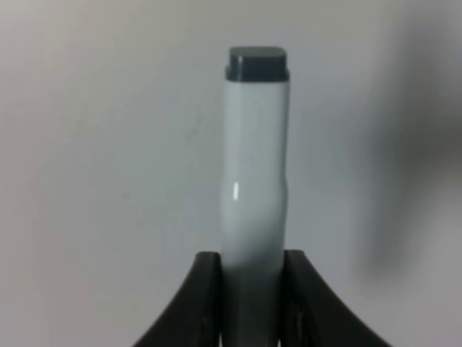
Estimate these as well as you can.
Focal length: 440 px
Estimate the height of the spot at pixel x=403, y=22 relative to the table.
Approx. 0 mm
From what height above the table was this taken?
Approx. 214 mm
